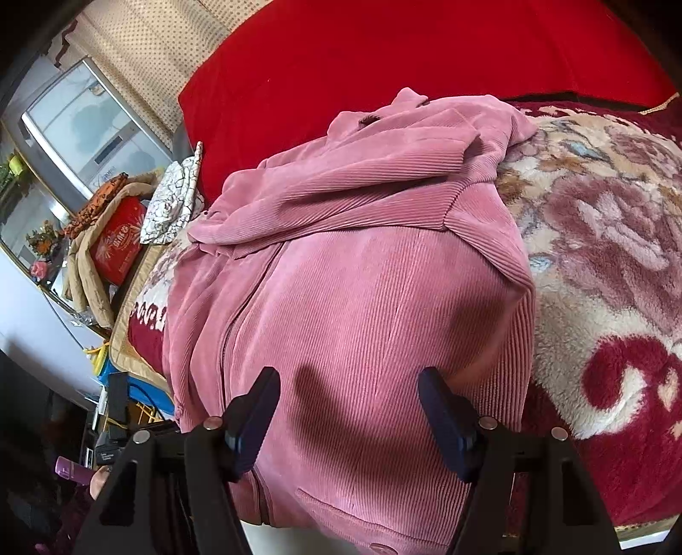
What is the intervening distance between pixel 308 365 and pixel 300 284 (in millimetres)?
54

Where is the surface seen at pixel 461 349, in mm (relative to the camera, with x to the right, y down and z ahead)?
(50, 21, 104)

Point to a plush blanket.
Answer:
[605, 239]

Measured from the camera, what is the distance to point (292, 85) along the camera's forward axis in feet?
1.436

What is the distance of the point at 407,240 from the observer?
0.139m

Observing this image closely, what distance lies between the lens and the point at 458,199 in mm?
130

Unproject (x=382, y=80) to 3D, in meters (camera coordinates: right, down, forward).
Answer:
(0.068, -0.405, 0.352)

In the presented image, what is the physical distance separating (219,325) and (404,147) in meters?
0.193

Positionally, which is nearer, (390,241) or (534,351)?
(534,351)

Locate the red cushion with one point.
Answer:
(384, 51)

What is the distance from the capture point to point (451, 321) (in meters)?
0.111

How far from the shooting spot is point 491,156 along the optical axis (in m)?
0.133

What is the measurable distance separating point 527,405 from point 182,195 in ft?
3.021

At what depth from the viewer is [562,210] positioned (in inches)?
4.57

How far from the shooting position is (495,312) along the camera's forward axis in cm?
10.3

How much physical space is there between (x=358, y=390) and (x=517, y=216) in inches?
5.43

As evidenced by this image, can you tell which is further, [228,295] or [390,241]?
[228,295]

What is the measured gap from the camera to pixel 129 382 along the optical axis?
695 millimetres

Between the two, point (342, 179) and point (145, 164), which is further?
point (145, 164)
